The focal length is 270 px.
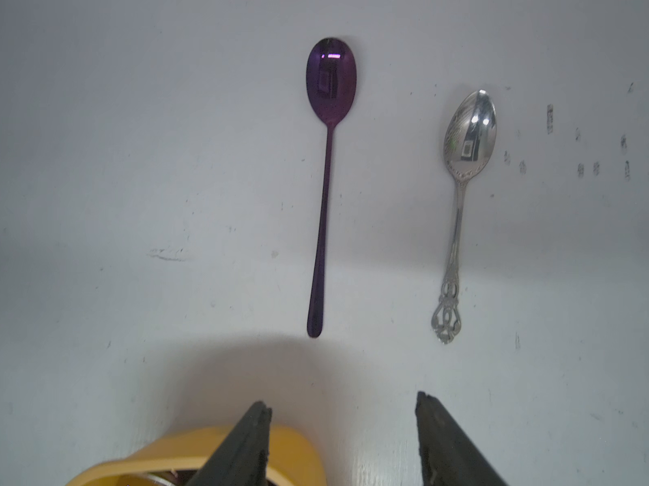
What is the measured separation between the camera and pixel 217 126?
24.1 cm

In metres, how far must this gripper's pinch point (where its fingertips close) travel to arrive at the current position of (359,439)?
0.132

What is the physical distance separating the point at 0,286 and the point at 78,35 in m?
0.231

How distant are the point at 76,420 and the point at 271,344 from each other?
17.4 cm

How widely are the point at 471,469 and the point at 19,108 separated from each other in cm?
42.0

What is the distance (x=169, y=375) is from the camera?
0.698 ft

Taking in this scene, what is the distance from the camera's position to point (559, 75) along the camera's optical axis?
0.731 ft

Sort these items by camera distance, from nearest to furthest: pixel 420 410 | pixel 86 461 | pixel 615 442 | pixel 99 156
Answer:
pixel 420 410, pixel 615 442, pixel 86 461, pixel 99 156

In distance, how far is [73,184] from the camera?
0.245 metres

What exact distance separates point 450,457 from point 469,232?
0.577ft

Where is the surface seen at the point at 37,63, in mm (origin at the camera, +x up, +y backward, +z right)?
(164, -267, -282)

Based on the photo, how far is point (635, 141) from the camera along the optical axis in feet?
0.694

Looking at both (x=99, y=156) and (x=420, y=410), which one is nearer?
(x=420, y=410)

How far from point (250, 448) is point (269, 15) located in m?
0.304

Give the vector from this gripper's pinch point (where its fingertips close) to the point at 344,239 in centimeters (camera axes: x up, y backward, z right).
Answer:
(5.6, -12.4, 1.3)

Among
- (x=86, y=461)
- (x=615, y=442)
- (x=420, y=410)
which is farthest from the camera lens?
(x=86, y=461)

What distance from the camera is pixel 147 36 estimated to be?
26.1 centimetres

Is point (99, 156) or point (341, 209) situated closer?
point (341, 209)

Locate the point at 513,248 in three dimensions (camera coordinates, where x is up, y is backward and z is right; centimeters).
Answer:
(-0.4, -20.7, 14.1)

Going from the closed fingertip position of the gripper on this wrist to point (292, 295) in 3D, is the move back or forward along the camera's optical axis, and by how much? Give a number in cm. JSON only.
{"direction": "forward", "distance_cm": 12.1}

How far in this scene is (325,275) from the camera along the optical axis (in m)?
0.214

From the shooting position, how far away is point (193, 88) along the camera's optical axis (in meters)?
0.249

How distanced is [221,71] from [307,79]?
8.7 cm

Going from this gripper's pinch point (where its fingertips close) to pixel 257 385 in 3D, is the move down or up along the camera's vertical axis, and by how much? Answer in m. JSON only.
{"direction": "down", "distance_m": 0.049}

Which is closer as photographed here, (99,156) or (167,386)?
(167,386)

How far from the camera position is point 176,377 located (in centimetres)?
21.2

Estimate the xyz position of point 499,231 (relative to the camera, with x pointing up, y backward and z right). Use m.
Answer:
(0.008, -0.209, 0.131)
